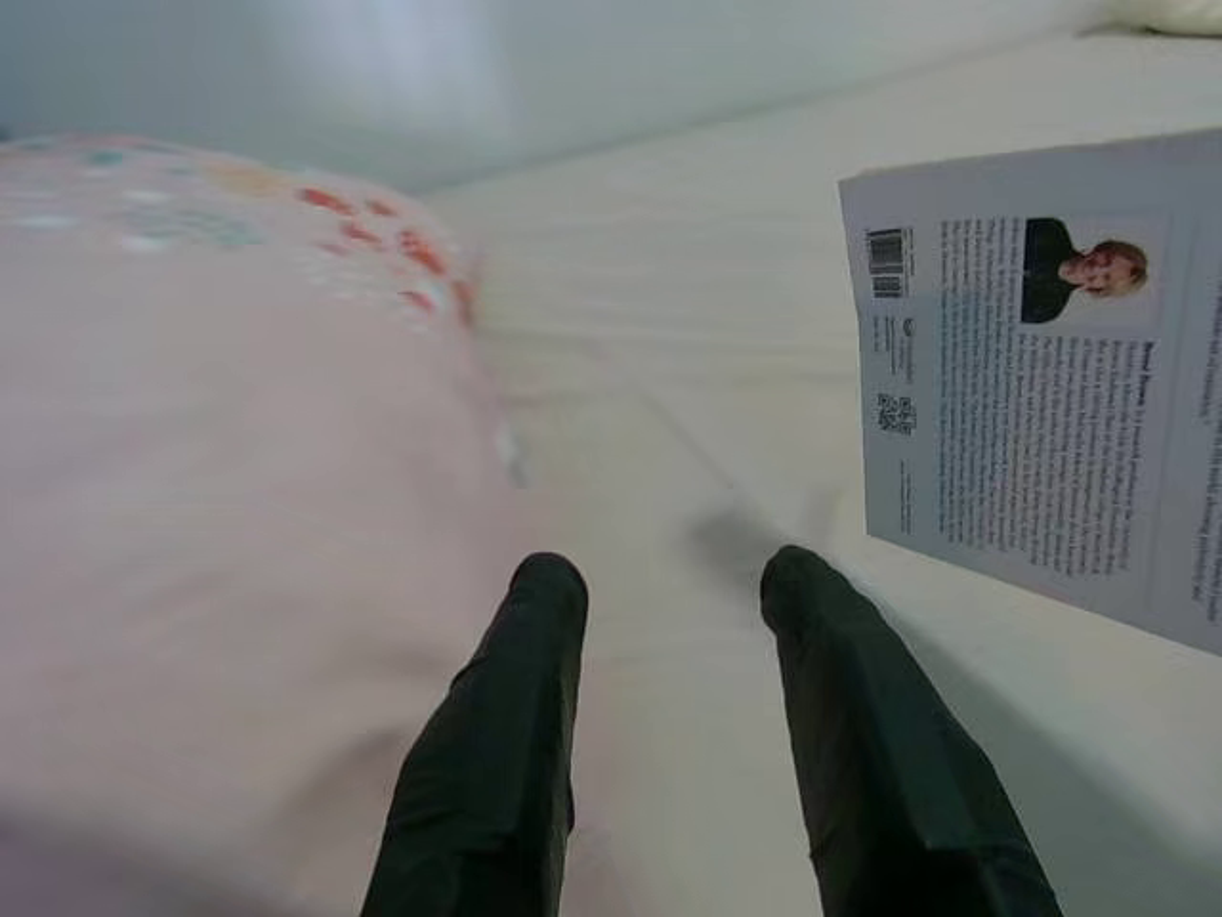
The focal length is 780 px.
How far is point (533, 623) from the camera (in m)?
0.086
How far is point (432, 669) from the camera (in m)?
0.186
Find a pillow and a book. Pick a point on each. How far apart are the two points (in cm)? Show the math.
Pillow: at (260, 533), depth ≈ 18.6 cm
Book: at (1037, 291), depth ≈ 19.4 cm
Offset across the image ≈ 19.9 cm
Depth offset = 19.4 - 18.6 = 0.8 cm
Total distance = √(offset across the image² + depth offset²) = √(19.9² + 0.8²) = 19.9 cm
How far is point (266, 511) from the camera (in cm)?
19.2
